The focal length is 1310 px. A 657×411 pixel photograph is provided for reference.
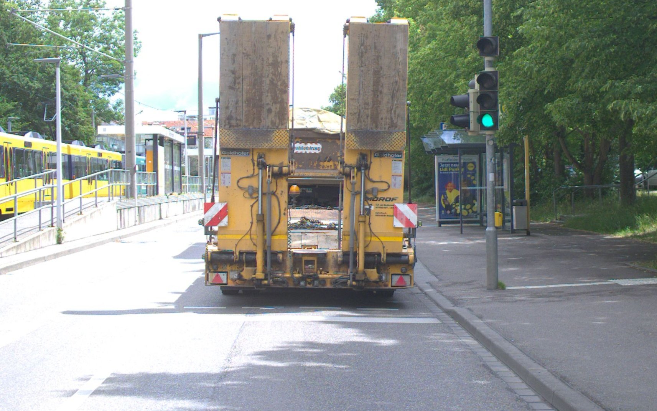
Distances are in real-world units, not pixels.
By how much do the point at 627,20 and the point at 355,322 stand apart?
7094 millimetres

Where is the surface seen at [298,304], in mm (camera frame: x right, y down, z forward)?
(-364, 1208, 16101)

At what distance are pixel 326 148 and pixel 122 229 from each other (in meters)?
12.0

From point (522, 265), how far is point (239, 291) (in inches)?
265

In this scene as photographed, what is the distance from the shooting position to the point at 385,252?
50.5 feet

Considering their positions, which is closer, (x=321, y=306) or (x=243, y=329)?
(x=243, y=329)

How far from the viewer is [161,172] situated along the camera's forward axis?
157ft

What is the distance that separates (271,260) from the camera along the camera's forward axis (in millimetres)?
15277

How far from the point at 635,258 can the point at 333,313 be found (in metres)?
8.86

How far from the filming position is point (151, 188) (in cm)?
4509

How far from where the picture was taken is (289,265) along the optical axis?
50.5 feet

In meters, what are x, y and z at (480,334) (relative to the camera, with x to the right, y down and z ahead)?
(1.55, 1.30, 13.42)

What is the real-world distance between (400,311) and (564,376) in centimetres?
591

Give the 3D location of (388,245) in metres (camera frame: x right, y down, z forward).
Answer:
(0.80, 0.53, 17.53)

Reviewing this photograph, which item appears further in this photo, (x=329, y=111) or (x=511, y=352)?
(x=329, y=111)

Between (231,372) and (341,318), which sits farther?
(341,318)

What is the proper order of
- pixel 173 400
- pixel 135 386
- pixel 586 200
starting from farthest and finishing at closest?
pixel 586 200 → pixel 135 386 → pixel 173 400

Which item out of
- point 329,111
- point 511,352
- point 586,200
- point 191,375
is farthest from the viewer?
point 586,200

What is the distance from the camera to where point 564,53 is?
66.9 feet

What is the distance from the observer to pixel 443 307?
16.3 metres

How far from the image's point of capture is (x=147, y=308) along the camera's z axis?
15809 mm

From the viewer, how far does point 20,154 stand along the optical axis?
48555 millimetres

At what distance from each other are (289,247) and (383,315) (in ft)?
4.44
